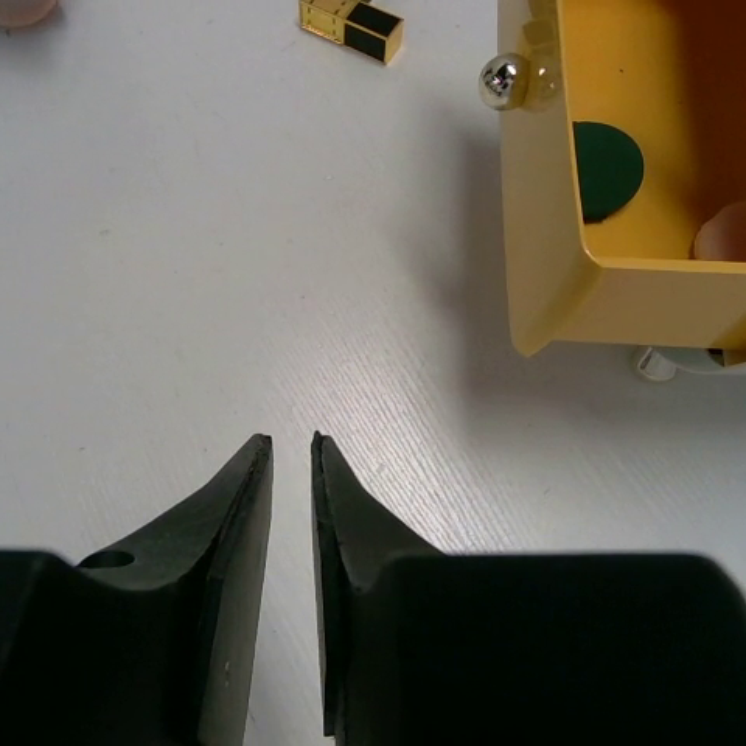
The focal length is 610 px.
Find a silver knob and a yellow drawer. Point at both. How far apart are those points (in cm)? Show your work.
Silver knob: pixel (505, 73), depth ≈ 25.6 cm
Yellow drawer: pixel (706, 81), depth ≈ 30.2 cm
Offset in the image plane ≈ 11.7 cm
Depth offset = 30.2 − 25.6 = 4.6 cm
Total distance = √(offset in the image plane² + depth offset²) = √(11.7² + 4.6²) = 12.6 cm
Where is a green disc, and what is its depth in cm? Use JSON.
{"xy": [608, 156], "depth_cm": 28.1}
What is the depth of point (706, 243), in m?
0.269
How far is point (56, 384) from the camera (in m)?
0.365
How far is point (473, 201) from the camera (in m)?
0.401
